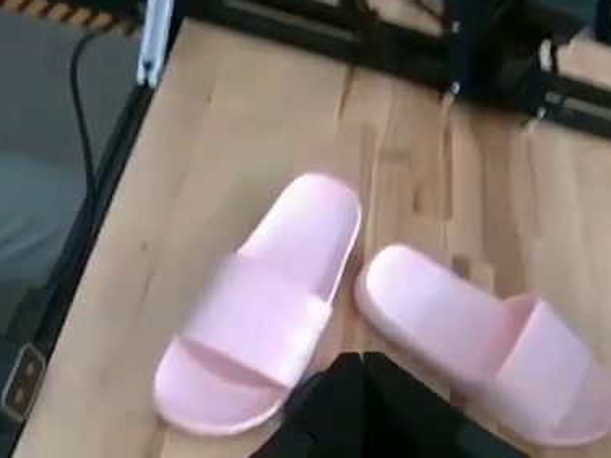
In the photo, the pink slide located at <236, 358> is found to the left of the gripper.
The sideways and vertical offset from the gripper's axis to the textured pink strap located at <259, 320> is 0.053 m to the left and 0.100 m down.
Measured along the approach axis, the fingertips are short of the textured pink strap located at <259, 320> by 0.244 m.
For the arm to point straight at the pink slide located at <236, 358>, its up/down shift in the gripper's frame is 0.121 m down.
